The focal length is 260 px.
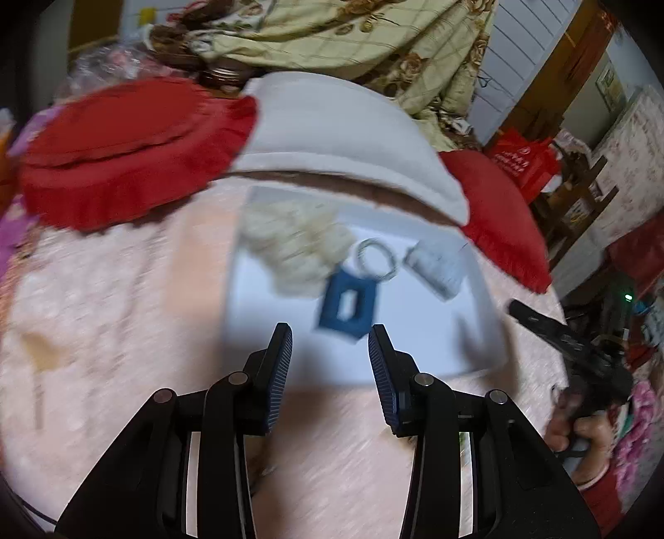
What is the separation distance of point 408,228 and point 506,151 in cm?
110.1

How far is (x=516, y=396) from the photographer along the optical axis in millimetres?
271

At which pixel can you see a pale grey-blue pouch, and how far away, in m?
(436, 267), 0.288 m

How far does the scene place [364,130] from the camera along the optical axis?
0.314 m

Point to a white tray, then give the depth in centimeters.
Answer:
(415,331), 27.2 centimeters

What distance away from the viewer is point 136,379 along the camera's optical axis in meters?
0.152

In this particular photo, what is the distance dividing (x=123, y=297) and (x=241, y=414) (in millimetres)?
205

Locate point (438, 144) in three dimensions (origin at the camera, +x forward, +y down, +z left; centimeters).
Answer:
(76.0, -44.8, -38.8)

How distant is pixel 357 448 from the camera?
0.186 meters

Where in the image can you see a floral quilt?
(353, 37)

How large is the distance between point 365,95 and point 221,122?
9.49 inches

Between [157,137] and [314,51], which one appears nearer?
[157,137]

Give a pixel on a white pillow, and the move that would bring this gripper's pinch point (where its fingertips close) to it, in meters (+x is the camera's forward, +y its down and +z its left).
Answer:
(332,124), offset (0.173, -0.233, -0.005)

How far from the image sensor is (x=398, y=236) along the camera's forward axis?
1.142ft

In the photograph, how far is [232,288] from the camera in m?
0.228

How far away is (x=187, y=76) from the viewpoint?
1.526 feet

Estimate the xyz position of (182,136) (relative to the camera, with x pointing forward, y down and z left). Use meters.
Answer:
(0.222, -0.151, 0.163)

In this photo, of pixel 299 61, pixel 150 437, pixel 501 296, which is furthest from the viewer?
pixel 299 61

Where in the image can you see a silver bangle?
[375,258]

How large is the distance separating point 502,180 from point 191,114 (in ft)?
1.998

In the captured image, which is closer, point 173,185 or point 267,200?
point 173,185

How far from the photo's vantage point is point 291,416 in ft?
0.612
